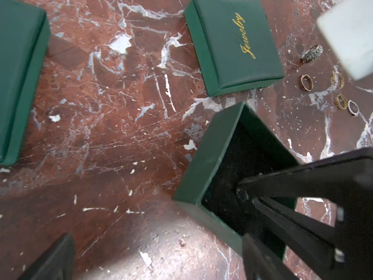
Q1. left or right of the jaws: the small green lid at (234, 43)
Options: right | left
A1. right

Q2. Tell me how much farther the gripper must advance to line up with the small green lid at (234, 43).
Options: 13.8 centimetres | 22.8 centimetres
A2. 13.8 centimetres

